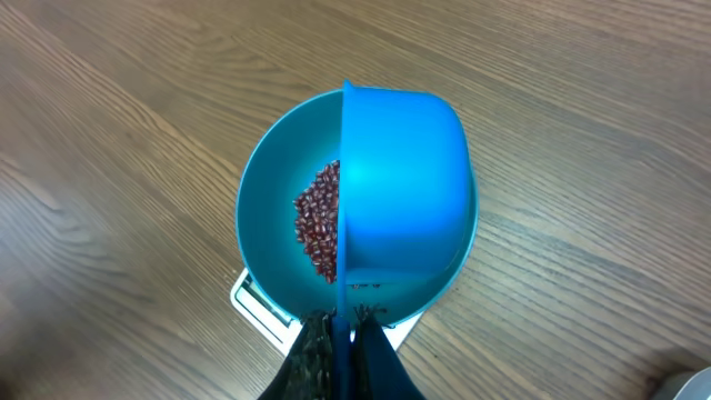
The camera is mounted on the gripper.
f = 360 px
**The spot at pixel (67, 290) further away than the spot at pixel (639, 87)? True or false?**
true

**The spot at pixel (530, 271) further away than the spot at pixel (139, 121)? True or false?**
false

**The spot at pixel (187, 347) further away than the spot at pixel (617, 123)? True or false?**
true

